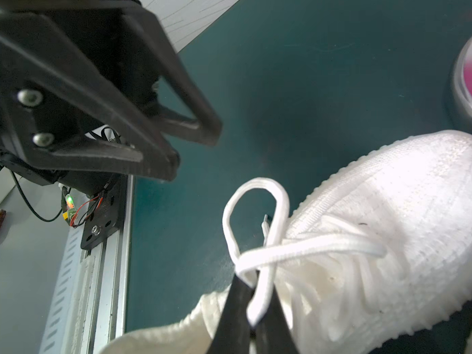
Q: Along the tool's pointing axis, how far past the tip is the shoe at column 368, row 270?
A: 0.9 centimetres
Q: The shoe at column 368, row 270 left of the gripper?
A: no
